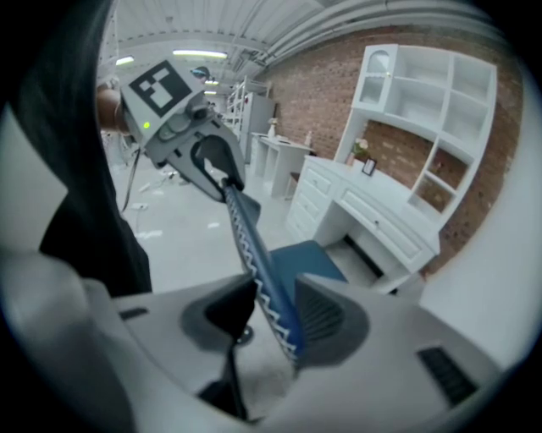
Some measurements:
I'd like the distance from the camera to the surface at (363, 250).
Approximately 1178 mm.
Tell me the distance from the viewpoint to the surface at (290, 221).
Looks like 1265 mm.
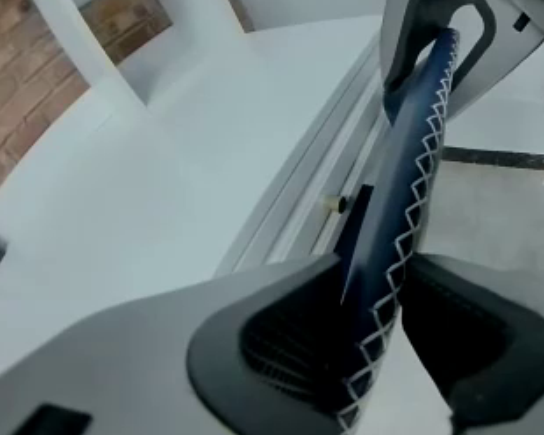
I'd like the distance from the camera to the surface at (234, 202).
Approximately 249 mm.
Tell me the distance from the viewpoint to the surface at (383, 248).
Looks like 105 mm.
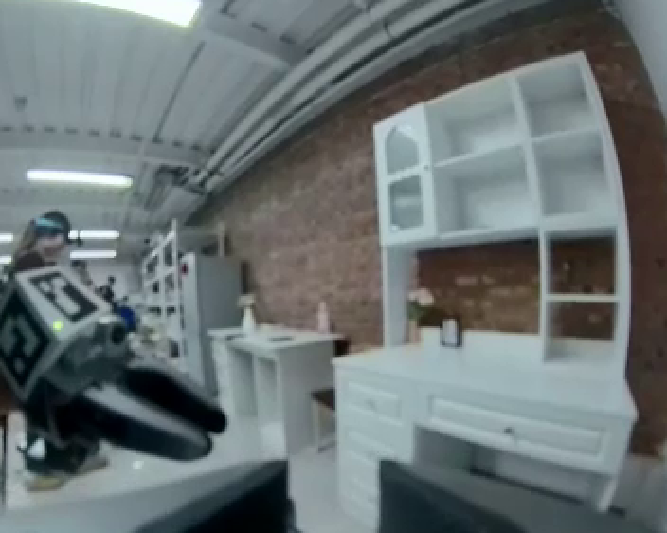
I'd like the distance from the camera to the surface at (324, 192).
Approximately 2261 mm.
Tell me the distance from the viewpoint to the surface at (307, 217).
Looks like 2400 mm.
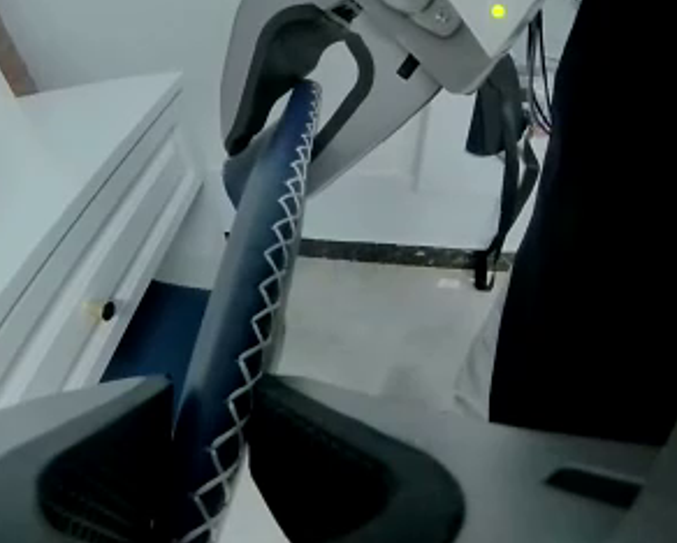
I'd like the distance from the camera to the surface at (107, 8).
Approximately 518 mm.
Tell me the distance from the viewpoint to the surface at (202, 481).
Looks like 88 mm.
